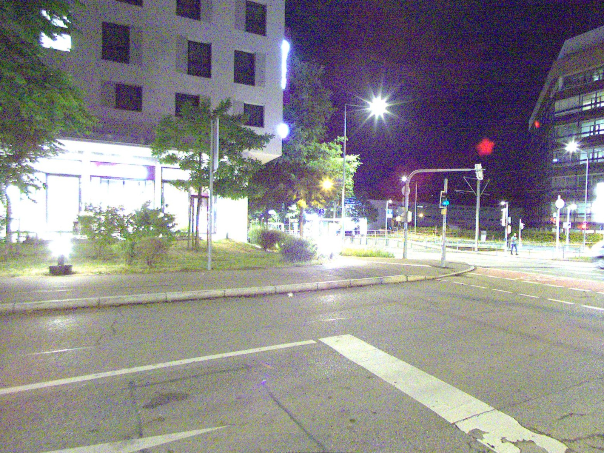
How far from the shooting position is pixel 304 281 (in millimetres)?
8553

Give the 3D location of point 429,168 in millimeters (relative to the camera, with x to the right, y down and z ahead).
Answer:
(7904, -3458, 22548)

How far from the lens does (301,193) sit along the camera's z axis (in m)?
31.2

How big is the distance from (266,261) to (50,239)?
8972 mm

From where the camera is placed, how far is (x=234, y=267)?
390 inches

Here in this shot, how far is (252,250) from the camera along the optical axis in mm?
16318

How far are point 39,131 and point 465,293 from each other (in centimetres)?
1160

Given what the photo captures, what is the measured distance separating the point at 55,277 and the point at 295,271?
5.19m

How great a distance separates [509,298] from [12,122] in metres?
12.7

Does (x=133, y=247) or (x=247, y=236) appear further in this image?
(x=247, y=236)

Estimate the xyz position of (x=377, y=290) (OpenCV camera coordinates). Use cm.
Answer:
(169, 138, 822)

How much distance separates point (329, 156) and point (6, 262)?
92.2ft

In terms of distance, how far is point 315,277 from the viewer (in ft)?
29.7

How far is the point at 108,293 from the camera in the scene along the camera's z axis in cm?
670

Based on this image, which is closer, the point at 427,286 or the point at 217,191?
the point at 427,286

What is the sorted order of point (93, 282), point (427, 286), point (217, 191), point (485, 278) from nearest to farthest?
point (93, 282) → point (427, 286) → point (485, 278) → point (217, 191)

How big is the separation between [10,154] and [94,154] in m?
8.73

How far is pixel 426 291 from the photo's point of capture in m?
8.38

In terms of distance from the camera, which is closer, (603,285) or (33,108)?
(33,108)

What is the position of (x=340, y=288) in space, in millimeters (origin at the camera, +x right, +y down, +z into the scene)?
(904, 1374, 8571)

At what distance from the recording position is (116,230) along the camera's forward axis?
37.4ft

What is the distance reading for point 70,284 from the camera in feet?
23.6

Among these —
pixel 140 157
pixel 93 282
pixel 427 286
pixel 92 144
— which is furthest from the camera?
pixel 140 157
